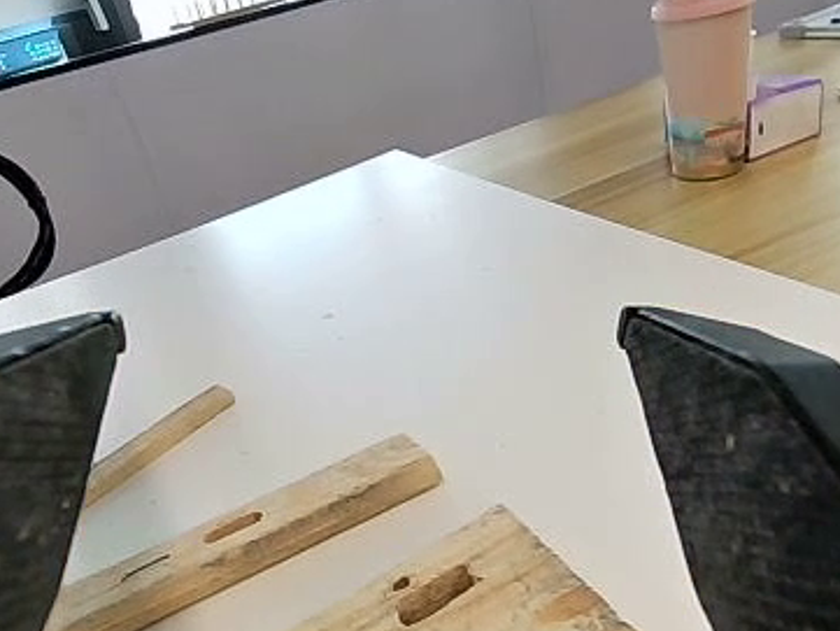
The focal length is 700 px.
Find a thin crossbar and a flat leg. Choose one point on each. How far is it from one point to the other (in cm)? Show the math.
Thin crossbar: pixel (164, 436), depth ~ 50.0 cm
Flat leg: pixel (243, 541), depth ~ 36.6 cm
Offset in the image plane ~ 8.4 cm
Depth offset = 50.0 - 36.6 = 13.4 cm
Total distance = sqrt(offset in the image plane**2 + depth offset**2) = sqrt(8.4**2 + 13.4**2) = 15.8 cm
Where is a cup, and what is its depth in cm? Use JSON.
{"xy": [701, 73], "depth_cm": 66.2}
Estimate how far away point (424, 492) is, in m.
0.390
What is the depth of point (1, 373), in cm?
7.2
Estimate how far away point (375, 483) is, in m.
0.382
